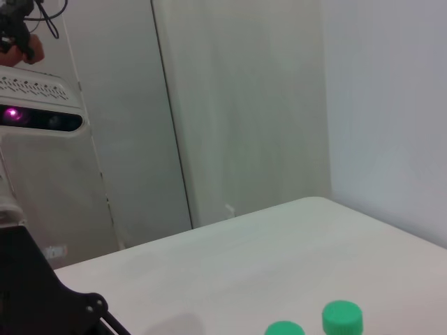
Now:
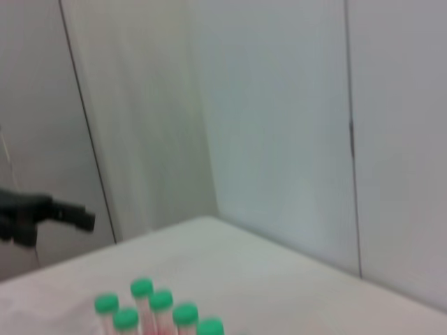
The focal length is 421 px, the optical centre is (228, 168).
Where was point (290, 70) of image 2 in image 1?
out of view
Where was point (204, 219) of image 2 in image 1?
[311, 200]
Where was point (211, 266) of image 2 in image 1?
[336, 268]
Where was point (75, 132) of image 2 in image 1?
[152, 96]
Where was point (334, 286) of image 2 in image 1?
out of view
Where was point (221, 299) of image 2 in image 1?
[365, 323]
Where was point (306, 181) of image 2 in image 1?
out of view
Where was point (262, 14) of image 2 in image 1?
out of view
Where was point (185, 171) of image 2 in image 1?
[275, 141]
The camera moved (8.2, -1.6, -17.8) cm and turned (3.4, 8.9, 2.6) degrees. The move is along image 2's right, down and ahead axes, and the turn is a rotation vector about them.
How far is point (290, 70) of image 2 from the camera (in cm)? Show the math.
Match in image 1: out of view, so can't triangulate
Depth by eye: about 62.4 cm
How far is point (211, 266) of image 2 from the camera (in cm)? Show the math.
Match in image 1: (336, 268)
Lens distortion: small
With the camera's turn undone = (336, 268) rotated by (-3.4, -8.9, -2.6) degrees = (274, 288)
Parallax in x = 274 - 211 = 63 px
Pixels from centre = 274 - 228 = 46 px
Depth = (focal length * move right - pixels from centre * move ahead) / parallax = (421 * 8.2 - 46 * (-17.8)) / 63 = (3452.2 - (-818.8)) / 63 = 4271 / 63 = 67.8 cm
